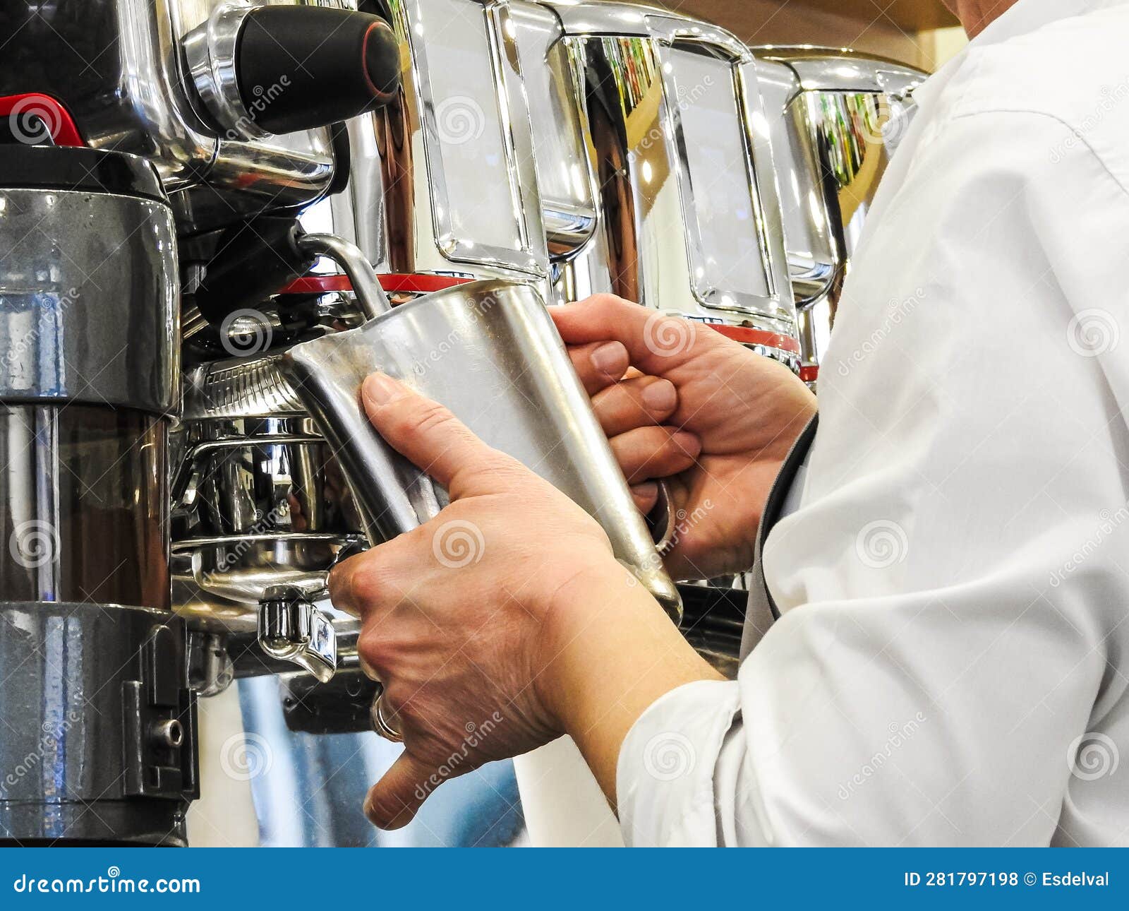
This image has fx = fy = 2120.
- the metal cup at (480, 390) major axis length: 14.5 cm
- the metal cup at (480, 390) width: 9.4 cm
